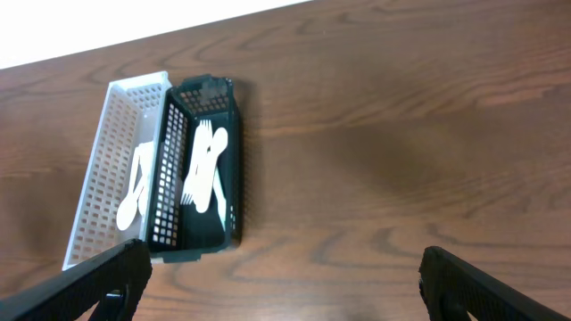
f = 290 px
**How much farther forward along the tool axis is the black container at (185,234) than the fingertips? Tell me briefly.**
About 12.3 inches, forward only.

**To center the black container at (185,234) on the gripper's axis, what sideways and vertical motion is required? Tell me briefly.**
It's 6.5 inches left and 9.6 inches down.

